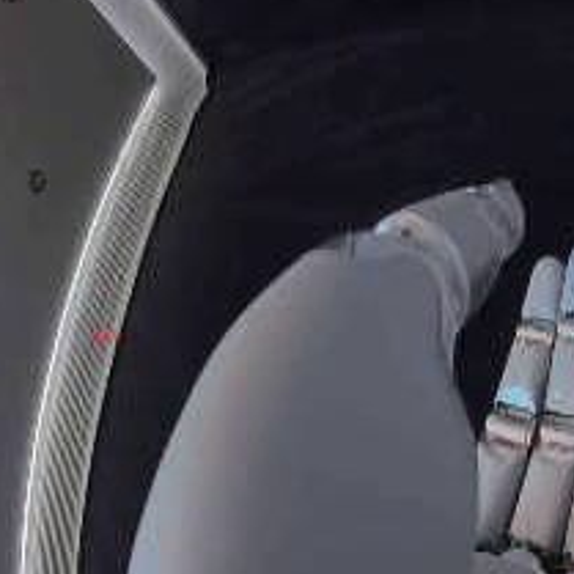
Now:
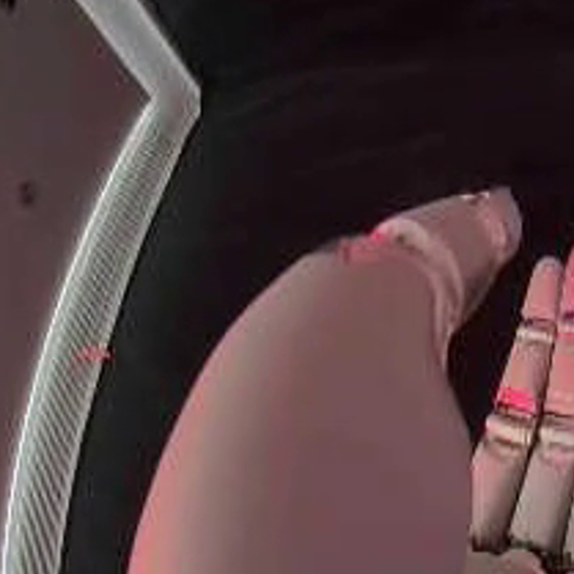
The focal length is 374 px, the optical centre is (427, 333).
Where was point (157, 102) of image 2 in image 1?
[163, 83]
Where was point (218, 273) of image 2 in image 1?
[229, 247]
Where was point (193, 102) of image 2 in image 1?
[200, 81]
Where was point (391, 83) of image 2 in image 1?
[399, 50]
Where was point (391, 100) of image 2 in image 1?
[399, 66]
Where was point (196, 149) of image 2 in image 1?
[204, 127]
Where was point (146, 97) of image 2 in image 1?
[152, 78]
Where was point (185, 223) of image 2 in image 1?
[195, 201]
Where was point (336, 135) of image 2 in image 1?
[344, 104]
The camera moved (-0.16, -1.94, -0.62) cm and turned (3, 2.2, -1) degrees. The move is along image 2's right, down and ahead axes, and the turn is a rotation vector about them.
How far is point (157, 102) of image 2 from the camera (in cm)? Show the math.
In image 1: (163, 83)
Lens distortion: too large to triangulate
Depth ≈ 123.6 cm
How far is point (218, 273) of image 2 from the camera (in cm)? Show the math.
In image 1: (229, 247)
Lens distortion: too large to triangulate
Depth ≈ 94.6 cm
